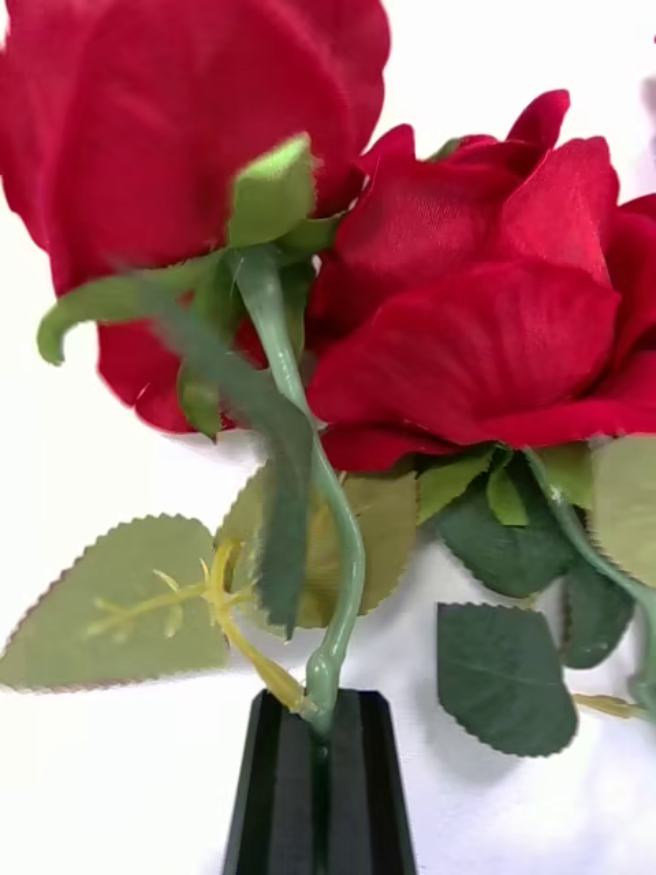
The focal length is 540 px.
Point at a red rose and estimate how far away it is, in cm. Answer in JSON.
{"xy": [520, 290], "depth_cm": 8.9}
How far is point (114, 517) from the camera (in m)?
0.130
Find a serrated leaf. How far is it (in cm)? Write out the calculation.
Pixel: (504, 678)
Opposite edges: (507, 609), (507, 752)
Size in pixels = 752 - 609 = 143 px
Real size ≈ 3.3 cm
Distance from the camera = focal length × real size / size in pixels = 540 × 3.3 / 143 = 12.5 cm
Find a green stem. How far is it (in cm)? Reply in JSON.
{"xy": [574, 536], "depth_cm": 13.1}
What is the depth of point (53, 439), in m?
0.131
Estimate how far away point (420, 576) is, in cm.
14.1
